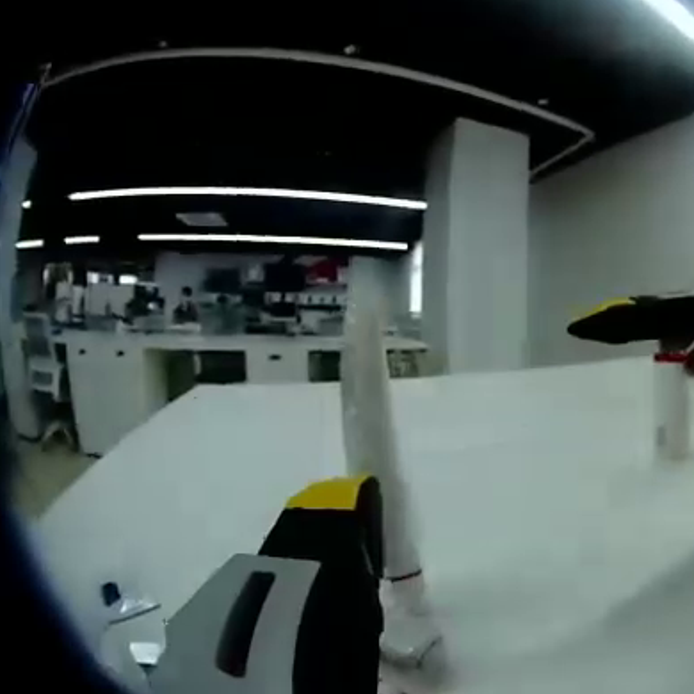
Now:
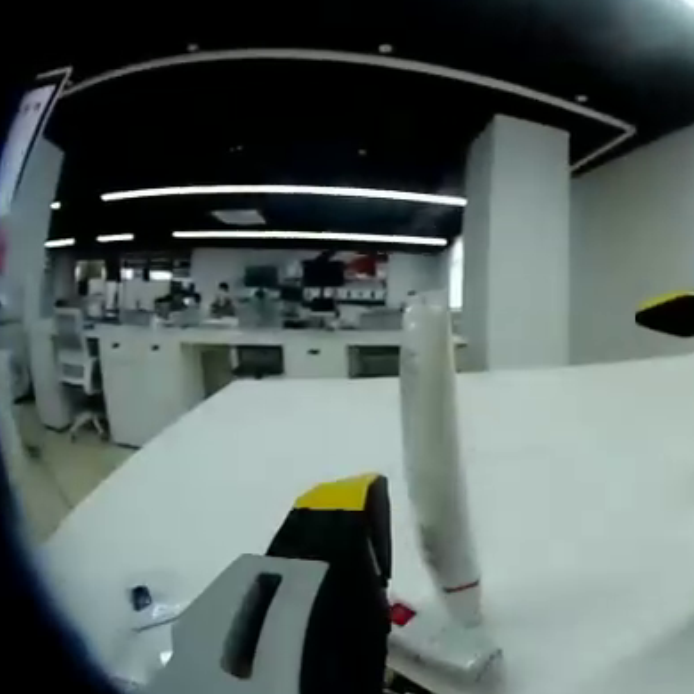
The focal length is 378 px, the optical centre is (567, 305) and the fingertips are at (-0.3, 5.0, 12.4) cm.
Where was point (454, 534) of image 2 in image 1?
[398, 527]
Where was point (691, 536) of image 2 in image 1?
[636, 528]
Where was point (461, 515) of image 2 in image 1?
[405, 509]
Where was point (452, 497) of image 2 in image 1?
[395, 492]
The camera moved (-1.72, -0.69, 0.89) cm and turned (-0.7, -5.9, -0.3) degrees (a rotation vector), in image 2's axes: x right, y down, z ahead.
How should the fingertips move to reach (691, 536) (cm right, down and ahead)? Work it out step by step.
Match in image 1: (636, 528)
Lens distortion: too large to triangulate
Depth by eye ≈ 25.0 cm
Right of the camera ≈ 9.9 cm
Down from the camera ≈ 18.5 cm
From the fingertips = (right, down, depth) − fingertips = (9.9, 18.5, 25.0) − (-0.3, 5.0, 12.4) = (10.2, 13.5, 12.6) cm
If I closed now, would that point be between the fingertips? no
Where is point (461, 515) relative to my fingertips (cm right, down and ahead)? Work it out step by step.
Match in image 1: (405, 509)
Lens distortion: too large to triangulate
Depth by eye ≈ 16.0 cm
Right of the camera ≈ -5.2 cm
Down from the camera ≈ 10.3 cm
From the fingertips = (right, down, depth) − fingertips = (-5.2, 10.3, 16.0) − (-0.3, 5.0, 12.4) = (-4.9, 5.3, 3.6) cm
If I closed now, would that point be between the fingertips? no
